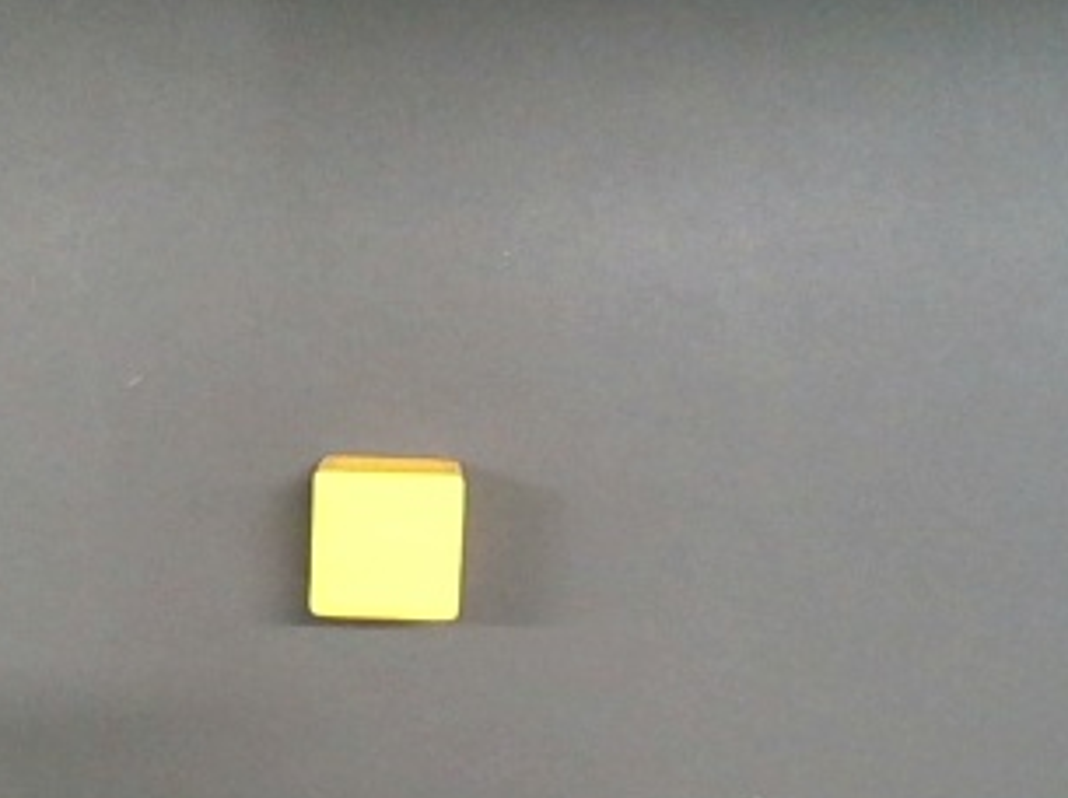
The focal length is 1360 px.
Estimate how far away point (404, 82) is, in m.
0.475
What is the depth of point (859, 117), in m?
0.473
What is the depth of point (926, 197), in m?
0.477
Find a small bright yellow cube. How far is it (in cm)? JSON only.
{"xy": [390, 512], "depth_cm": 45.7}
